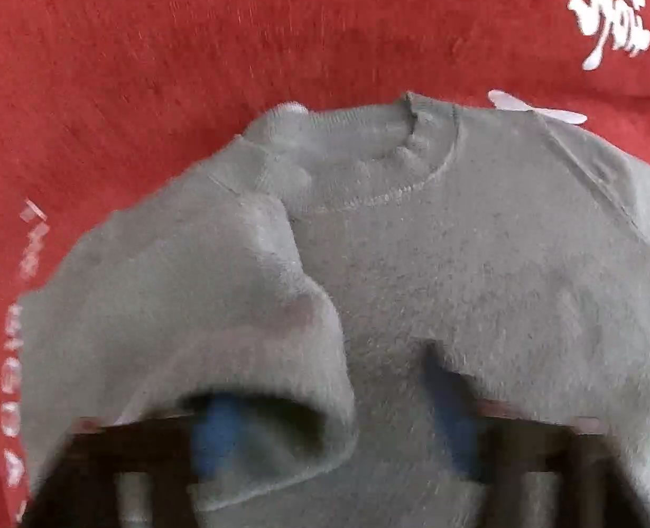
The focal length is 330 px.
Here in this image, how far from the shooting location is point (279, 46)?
171 mm

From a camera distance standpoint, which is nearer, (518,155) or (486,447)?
(486,447)

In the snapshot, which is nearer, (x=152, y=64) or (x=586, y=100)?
(x=152, y=64)

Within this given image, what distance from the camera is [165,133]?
0.203 meters

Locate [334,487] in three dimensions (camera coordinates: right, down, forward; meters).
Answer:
(0.003, 0.092, 0.112)

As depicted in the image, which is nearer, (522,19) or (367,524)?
(367,524)

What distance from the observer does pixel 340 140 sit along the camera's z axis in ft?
0.687

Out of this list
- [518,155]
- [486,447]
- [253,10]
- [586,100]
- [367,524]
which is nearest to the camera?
[486,447]

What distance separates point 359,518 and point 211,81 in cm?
25.0

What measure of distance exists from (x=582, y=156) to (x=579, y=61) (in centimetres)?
13.1

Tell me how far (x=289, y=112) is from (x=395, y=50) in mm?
88

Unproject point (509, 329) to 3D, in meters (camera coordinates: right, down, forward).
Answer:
(0.090, 0.032, 0.139)

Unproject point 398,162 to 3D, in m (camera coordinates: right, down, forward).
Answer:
(0.046, -0.065, 0.199)

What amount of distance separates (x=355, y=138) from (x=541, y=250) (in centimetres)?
14.0

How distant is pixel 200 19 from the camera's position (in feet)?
0.456

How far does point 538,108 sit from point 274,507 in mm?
372

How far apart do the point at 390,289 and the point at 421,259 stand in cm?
2.4

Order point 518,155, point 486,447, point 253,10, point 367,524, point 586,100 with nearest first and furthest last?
point 486,447 → point 367,524 → point 253,10 → point 518,155 → point 586,100

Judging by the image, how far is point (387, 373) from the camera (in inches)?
5.38

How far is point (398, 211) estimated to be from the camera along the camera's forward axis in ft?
0.589

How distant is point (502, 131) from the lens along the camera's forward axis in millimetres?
205

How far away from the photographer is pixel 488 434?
0.216ft

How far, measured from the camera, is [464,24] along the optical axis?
17.6 cm
